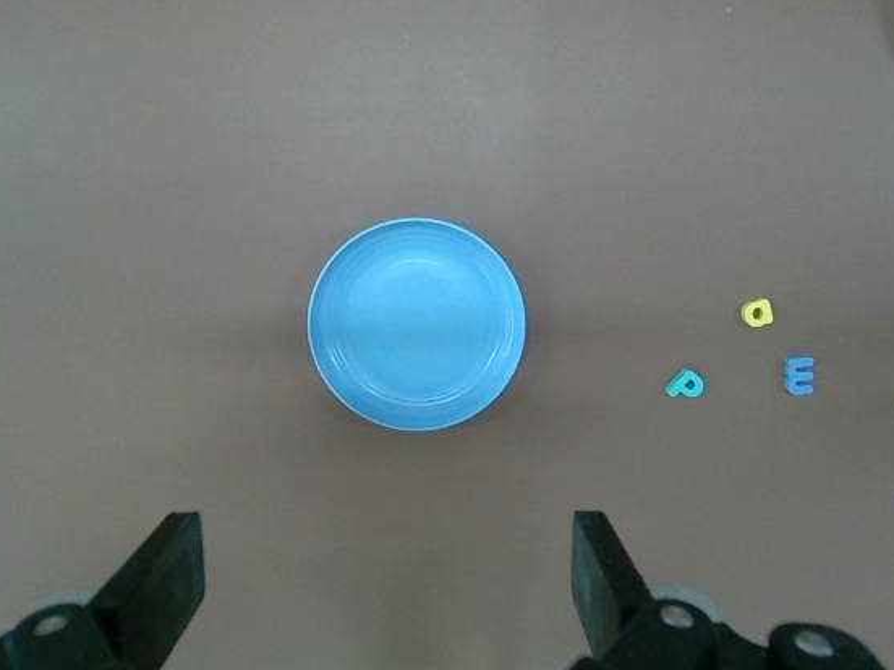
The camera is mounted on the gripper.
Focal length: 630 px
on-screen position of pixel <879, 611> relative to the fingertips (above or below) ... below
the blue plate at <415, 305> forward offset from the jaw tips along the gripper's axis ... 17 inches
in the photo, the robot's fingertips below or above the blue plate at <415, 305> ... below
